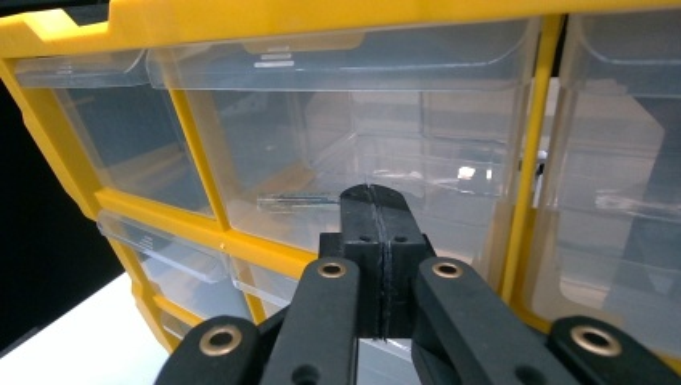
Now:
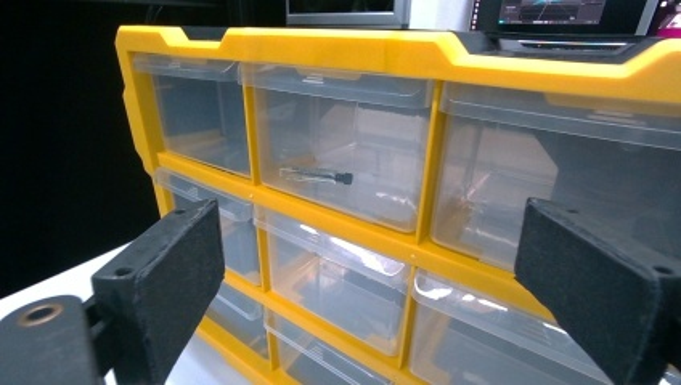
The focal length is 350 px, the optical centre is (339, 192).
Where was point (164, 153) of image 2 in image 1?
[103, 191]
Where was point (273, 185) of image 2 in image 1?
[248, 229]
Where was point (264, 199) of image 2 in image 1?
[240, 251]
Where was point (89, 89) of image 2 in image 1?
hidden
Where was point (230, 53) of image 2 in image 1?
[128, 37]
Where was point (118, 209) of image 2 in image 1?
hidden
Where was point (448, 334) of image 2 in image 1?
out of view
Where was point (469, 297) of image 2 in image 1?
out of view
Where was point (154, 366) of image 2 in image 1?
on the gripper
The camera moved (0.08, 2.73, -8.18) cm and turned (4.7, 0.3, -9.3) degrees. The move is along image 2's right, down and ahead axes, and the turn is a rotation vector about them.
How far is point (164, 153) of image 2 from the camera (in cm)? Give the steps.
In image 1: (103, 191)
Lens distortion: small
Corrected for the turn = (103, 191) rotated by (-4.7, -0.3, 9.3) degrees = (102, 181)
Parallax in x = 102 − 164 = -62 px
Pixels from centre = 102 − 339 = -237 px
Depth = (focal length × move right − pixels from centre × move ahead) ÷ parallax = (350 × 0.08 − (-237) × (-8.18)) ÷ (-62) = (28 − 1938.66) ÷ (-62) = -1910.66 ÷ (-62) = 30.8 cm
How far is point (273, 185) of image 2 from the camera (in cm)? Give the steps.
In image 1: (248, 229)
Lens distortion: small
Corrected for the turn = (248, 229) rotated by (-4.7, -0.3, 9.3) degrees = (238, 243)
Parallax in y = 243 − 185 = 58 px
Pixels from centre = 243 − 192 = 51 px
Depth = (focal length × move down − pixels from centre × move ahead) ÷ parallax = (350 × 2.73 − 51 × (-8.18)) ÷ 58 = (955.5 − (-417.18)) ÷ 58 = 1372.68 ÷ 58 = 23.7 cm
